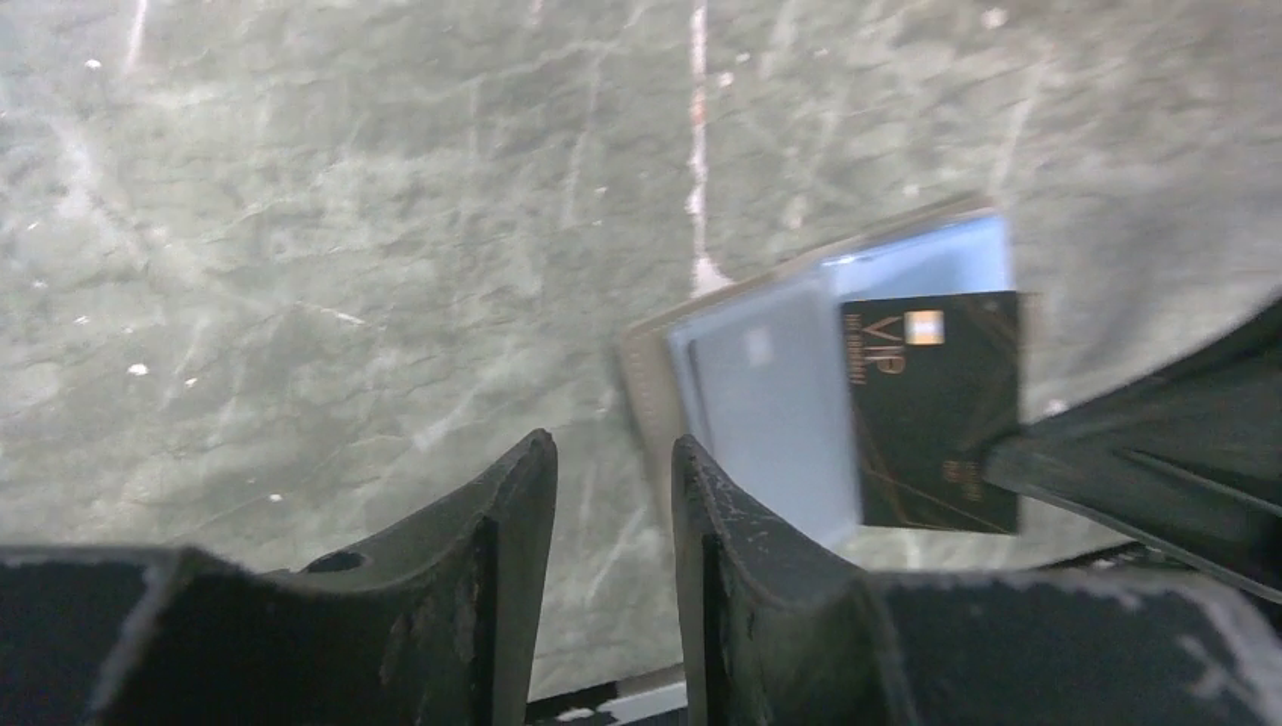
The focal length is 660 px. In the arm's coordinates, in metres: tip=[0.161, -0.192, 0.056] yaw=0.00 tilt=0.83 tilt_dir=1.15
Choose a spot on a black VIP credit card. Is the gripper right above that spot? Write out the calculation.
Black VIP credit card: pixel (932, 347)
Going straight down, the gripper lands at: (550, 401)
Error right in the image ≈ 0.115 m
Error up in the image ≈ 0.016 m
Image right, in the arm's axes = (cos(yaw), sin(yaw)) = (cos(0.00), sin(0.00)) = (1.000, 0.000)
Image up, in the arm's axes = (-sin(yaw), cos(yaw)) = (0.000, 1.000)
Move = error right * image right + error up * image up = 0.115 * (1.000, 0.000) + 0.016 * (0.000, 1.000) = (0.115, 0.016) m
New position = tip + move = (0.161, -0.192) + (0.115, 0.016) = (0.276, -0.176) m
Distance to move = sqrt(0.115^2 + 0.016^2) = 0.116 m
Lined up (within 0.02 m)? 0.116 >= 0.02, so no
